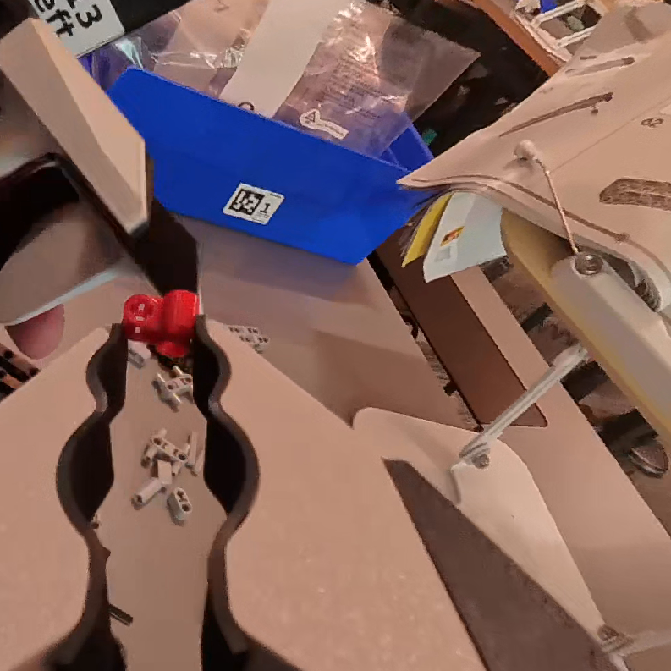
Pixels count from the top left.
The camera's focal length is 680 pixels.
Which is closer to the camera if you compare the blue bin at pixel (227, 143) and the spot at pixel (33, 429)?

spot at pixel (33, 429)

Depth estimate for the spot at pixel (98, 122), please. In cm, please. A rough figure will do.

14

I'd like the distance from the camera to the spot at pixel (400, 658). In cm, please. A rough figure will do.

7

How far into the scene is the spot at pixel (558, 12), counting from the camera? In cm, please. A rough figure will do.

224

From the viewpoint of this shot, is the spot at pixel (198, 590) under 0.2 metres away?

No

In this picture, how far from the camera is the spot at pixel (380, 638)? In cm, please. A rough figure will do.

7

